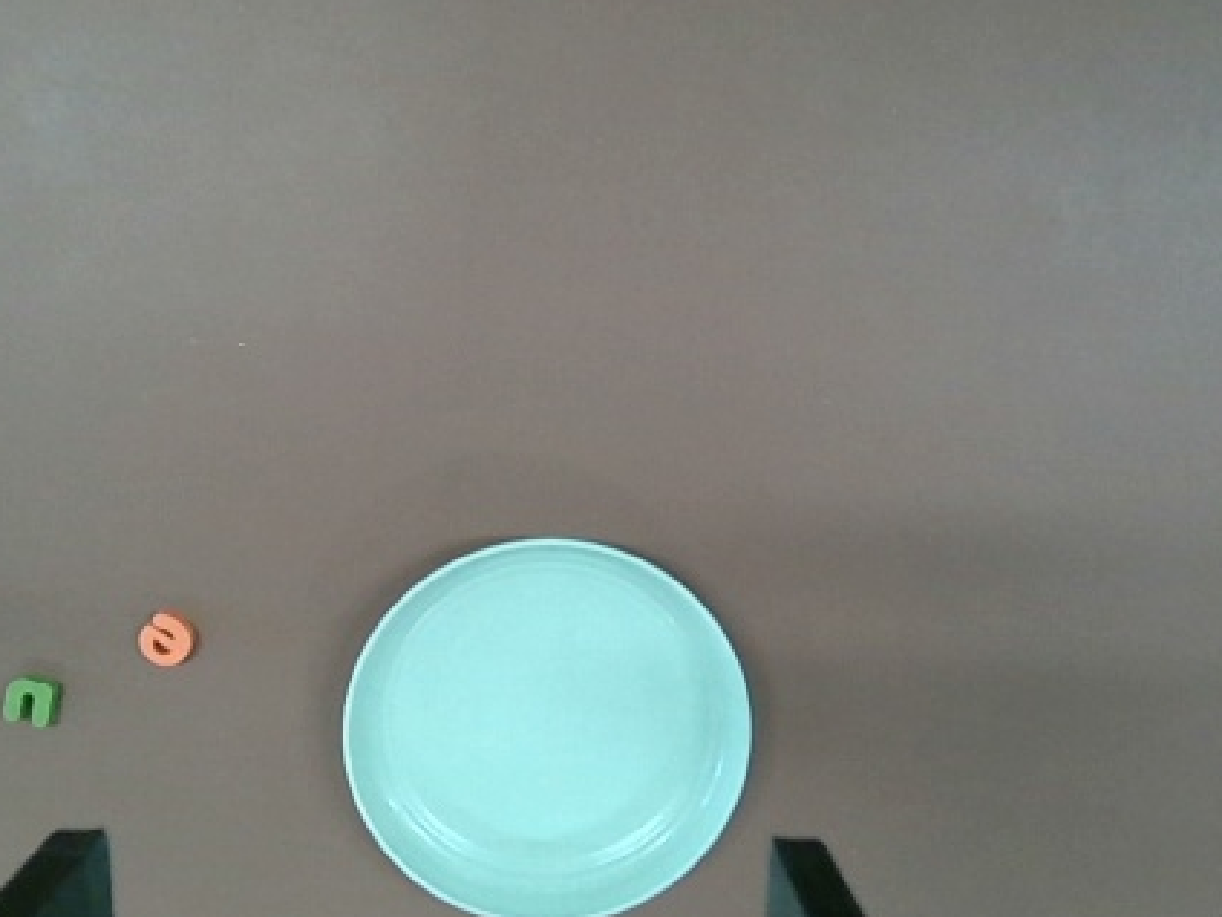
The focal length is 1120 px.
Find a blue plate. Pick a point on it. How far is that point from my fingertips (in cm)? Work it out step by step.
Where the fingertips would meet: pixel (449, 863), depth: about 16.4 cm
Blue plate: pixel (551, 713), depth: about 56.0 cm
Forward = object depth - fingertip depth = 56.0 - 16.4 = 39.6 cm
Right of the fingertips: about 2.5 cm
Down from the fingertips: about 6.9 cm
Straight-line distance = sqrt(forward^2 + right^2 + down^2) = sqrt(39.6^2 + 2.5^2 + 6.9^2) = 40.3 cm
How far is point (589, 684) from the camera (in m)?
0.557
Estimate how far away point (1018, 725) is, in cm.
56.6
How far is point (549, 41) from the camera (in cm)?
51.8
